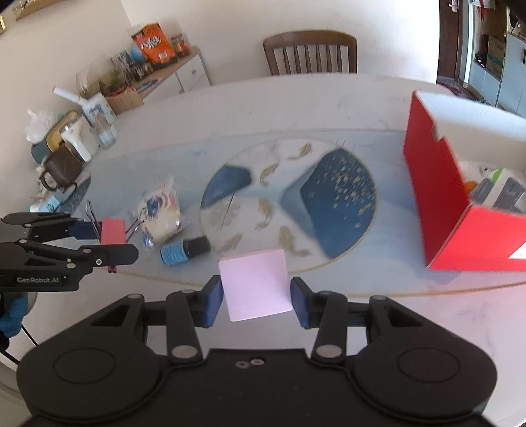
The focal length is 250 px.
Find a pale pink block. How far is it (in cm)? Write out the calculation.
Pixel: (254, 280)
Endpoints: (224, 290), (288, 279)
Size in pixels = √((288 - 224)² + (290 - 279)²) = 65 px
True size ≈ 3.8 cm
Distance from the camera = focal length × true size / size in pixels = 250 × 3.8 / 65 = 14.6 cm
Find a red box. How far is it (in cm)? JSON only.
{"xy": [464, 235], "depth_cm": 15.6}
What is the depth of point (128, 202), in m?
0.404
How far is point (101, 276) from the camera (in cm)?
31.5
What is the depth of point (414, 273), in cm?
22.0
